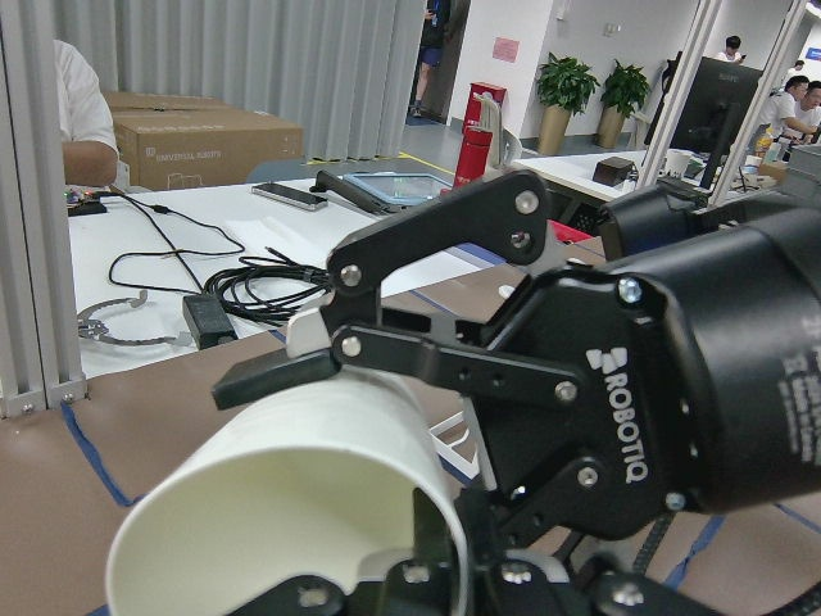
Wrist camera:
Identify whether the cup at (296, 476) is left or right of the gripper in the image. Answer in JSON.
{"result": "left"}

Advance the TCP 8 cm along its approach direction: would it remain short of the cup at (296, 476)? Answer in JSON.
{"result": false}

